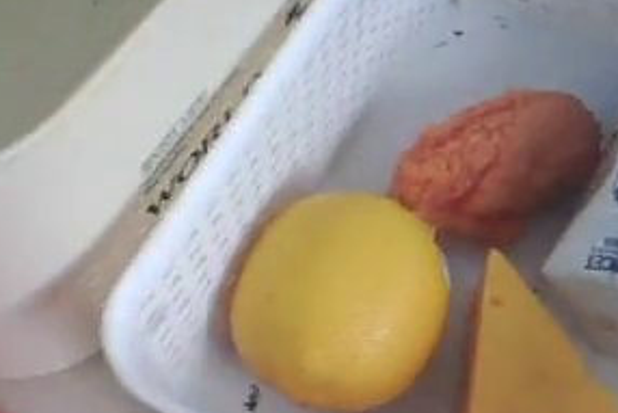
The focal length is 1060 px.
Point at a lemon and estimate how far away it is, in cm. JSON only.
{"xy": [342, 288], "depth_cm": 27.7}
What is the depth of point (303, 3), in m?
0.295
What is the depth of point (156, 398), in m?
0.233
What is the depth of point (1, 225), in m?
0.222
